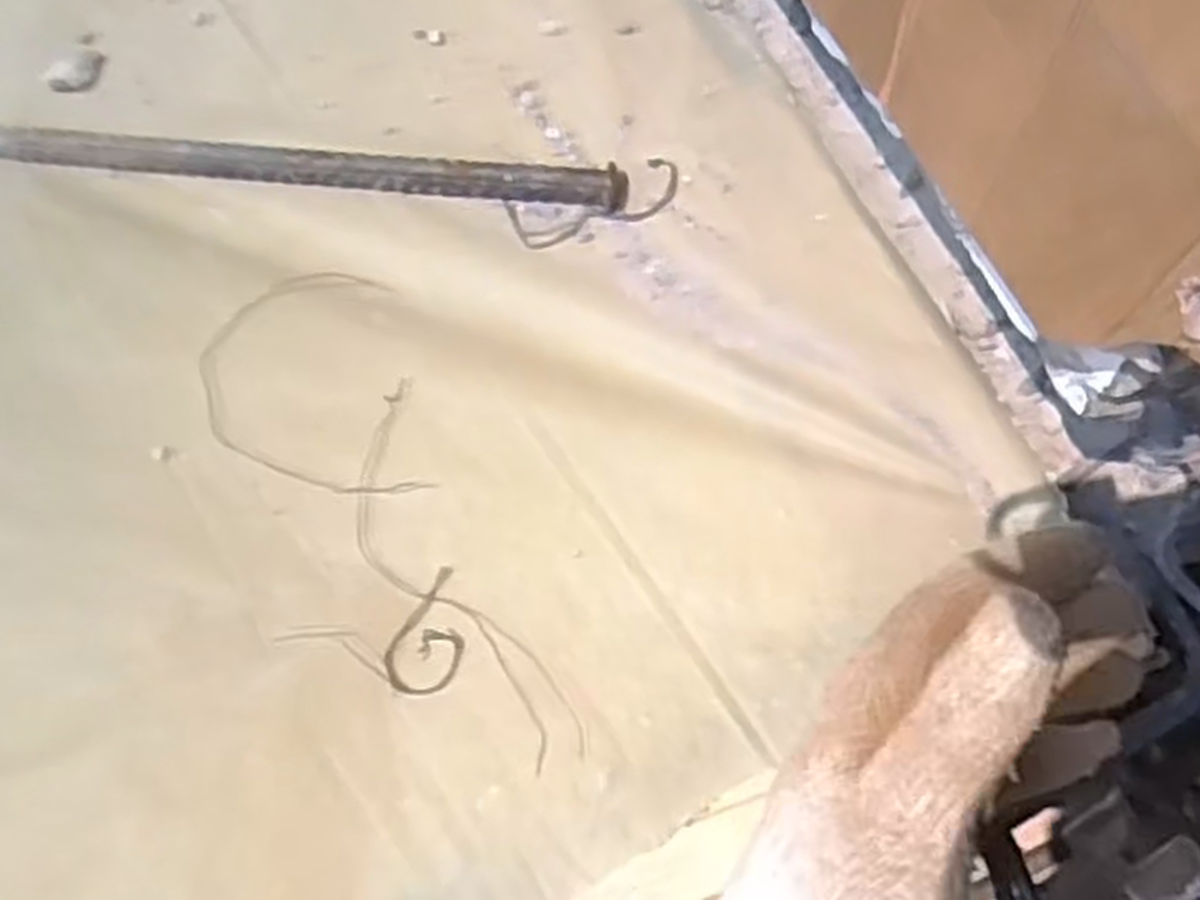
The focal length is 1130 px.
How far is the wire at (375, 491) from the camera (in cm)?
48.3
